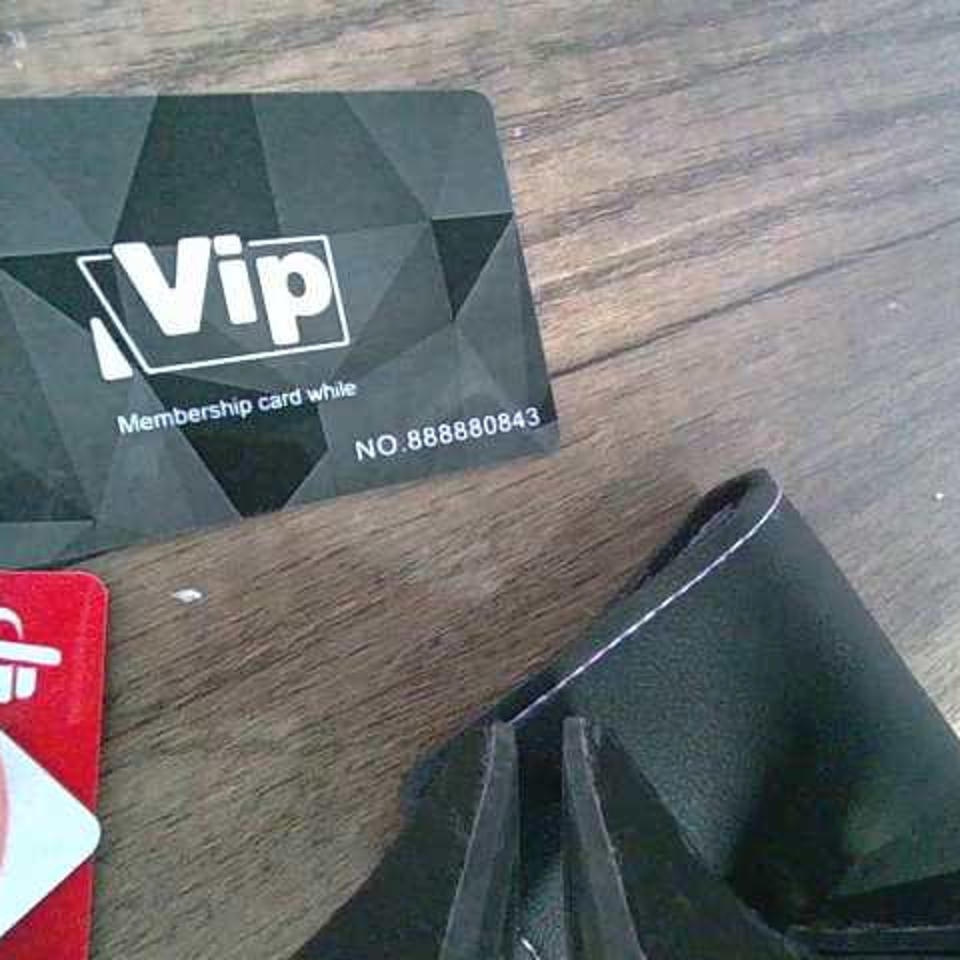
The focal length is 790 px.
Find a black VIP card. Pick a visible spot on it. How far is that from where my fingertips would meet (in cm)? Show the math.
Where the fingertips would meet: at (541, 772), depth: about 9.5 cm
Black VIP card: at (179, 315), depth: about 9.6 cm
Forward = object depth - fingertip depth = 9.6 - 9.5 = 0.1 cm
Right of the fingertips: about -4.5 cm
Down from the fingertips: about -5.6 cm
Straight-line distance = sqrt(forward^2 + right^2 + down^2) = sqrt(0.1^2 + (-4.5)^2 + (-5.6)^2) = 7.2 cm
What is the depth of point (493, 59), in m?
0.12
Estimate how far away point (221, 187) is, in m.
0.10
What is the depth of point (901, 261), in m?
0.15
